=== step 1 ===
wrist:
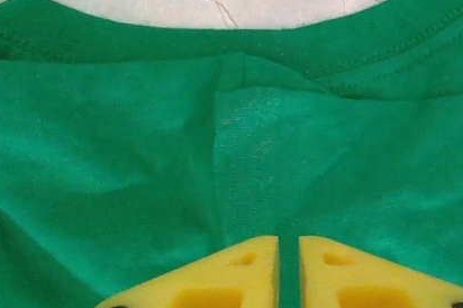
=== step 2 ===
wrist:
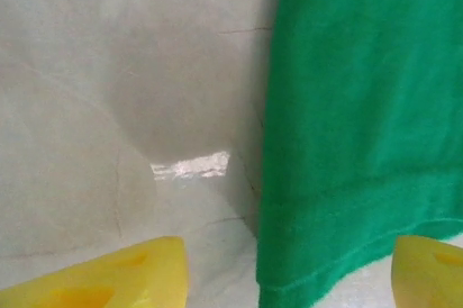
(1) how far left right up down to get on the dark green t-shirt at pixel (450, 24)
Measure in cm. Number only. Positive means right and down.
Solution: [4.5, -3.6]
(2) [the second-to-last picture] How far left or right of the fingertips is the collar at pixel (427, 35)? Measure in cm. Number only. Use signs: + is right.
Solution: 5.3
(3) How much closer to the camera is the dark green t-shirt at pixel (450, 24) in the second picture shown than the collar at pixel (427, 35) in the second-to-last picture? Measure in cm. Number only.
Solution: 4.3
